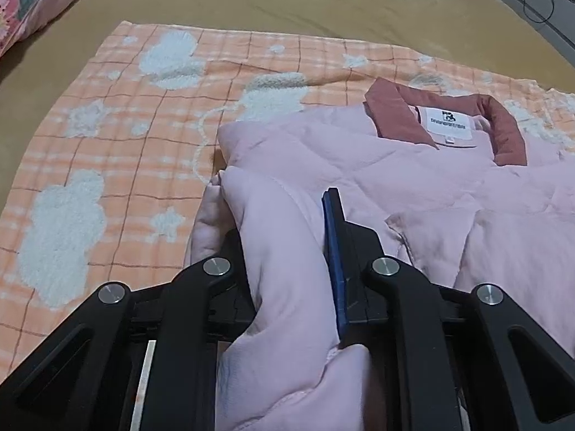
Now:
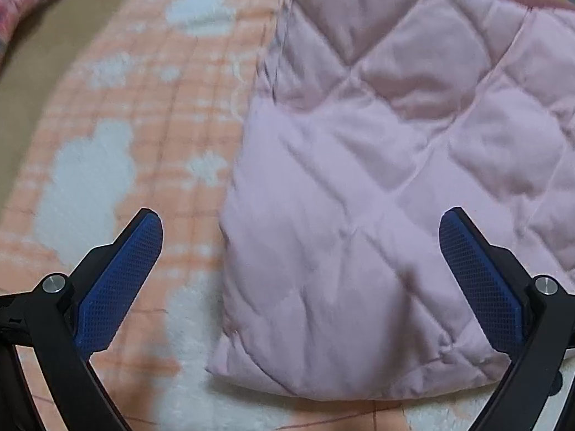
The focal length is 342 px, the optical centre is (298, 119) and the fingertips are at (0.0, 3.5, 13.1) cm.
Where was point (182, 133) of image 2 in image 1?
[147, 189]
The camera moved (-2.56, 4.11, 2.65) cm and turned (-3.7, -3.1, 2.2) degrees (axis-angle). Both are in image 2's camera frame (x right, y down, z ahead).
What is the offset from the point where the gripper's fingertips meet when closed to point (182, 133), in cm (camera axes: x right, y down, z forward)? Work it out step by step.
Same point in image 1: (147, 189)
Lens distortion: too large to triangulate
Estimated depth ~ 29.4 cm
Right of the camera ~ -10.4 cm
Down from the camera ~ 1.2 cm
Offset = (right, down, depth) - fingertips = (-10.4, 1.2, 29.4) - (0.0, 3.5, 13.1) = (-10.4, -2.3, 16.3) cm
Between the fingers? no
